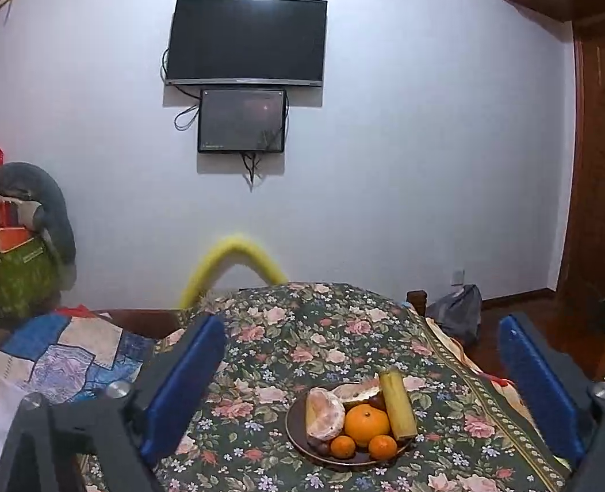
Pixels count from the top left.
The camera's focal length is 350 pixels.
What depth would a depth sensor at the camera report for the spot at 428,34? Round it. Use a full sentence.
Measured from the camera, the spot at 428,34 is 1.6 metres away.
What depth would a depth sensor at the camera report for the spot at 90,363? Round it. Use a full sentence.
Measured from the camera, the spot at 90,363 is 0.9 metres away.
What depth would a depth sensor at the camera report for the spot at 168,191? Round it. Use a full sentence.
Measured from the camera, the spot at 168,191 is 1.6 metres away.
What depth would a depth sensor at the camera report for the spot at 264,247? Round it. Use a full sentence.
Measured from the camera, the spot at 264,247 is 1.7 metres away.
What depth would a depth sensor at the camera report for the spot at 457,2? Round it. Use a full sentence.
Measured from the camera, the spot at 457,2 is 1.5 metres away.
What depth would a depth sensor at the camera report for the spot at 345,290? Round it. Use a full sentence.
Measured from the camera, the spot at 345,290 is 1.0 metres away.
